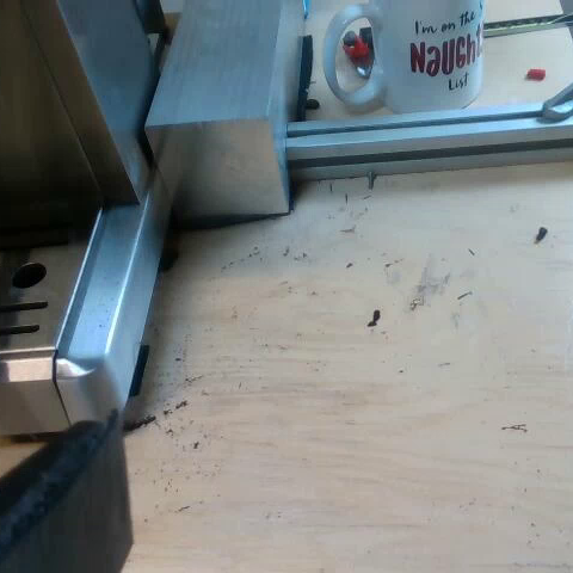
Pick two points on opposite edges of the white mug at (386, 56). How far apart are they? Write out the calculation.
Physical size ~ 11.5 cm
Opposite edges: (324, 56), (481, 56)
Size in pixels = 481 - 324 = 157 px
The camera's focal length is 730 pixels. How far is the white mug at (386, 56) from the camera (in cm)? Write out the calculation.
Depth = focal length * physical size / size in pixels = 730 * 11.5 / 157 = 53.5 cm
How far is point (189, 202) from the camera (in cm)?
48.4
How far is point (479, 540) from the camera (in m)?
0.332
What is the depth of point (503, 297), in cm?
42.6
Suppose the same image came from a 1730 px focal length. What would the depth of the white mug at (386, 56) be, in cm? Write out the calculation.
Depth = focal length * physical size / size in pixels = 1730 * 11.5 / 157 = 126.7 cm
